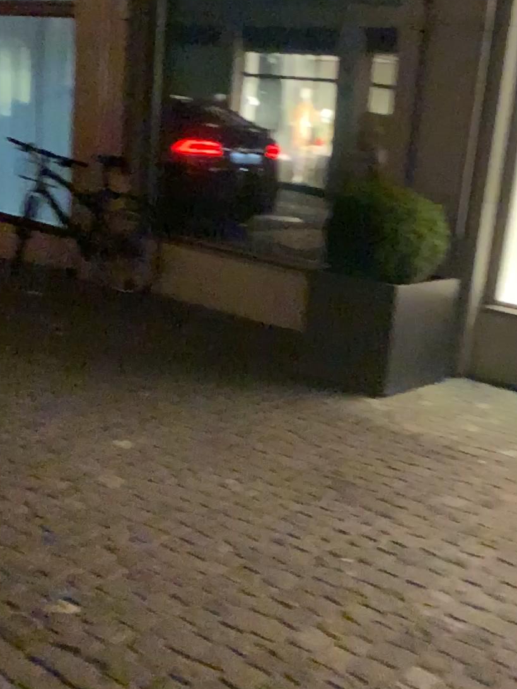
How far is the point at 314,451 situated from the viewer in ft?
13.8

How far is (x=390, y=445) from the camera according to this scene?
4319mm

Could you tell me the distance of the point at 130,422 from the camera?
4.41 m

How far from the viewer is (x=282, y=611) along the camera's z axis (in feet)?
9.38

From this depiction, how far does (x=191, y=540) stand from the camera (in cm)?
331

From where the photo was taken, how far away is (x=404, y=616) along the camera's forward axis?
2.85 meters

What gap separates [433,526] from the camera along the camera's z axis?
350cm

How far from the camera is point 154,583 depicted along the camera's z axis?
300cm

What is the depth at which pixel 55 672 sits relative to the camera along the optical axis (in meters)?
2.52
